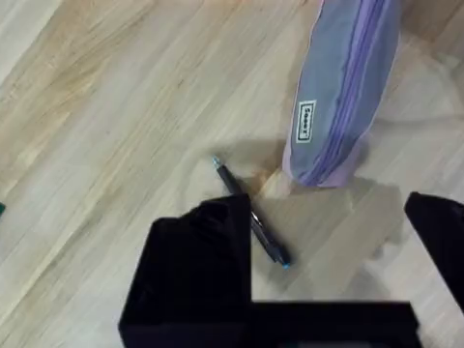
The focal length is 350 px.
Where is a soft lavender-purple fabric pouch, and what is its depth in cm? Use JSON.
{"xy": [343, 87], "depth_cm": 29.1}
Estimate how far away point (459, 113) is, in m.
0.373
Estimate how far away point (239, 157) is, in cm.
39.4
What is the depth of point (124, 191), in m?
0.406
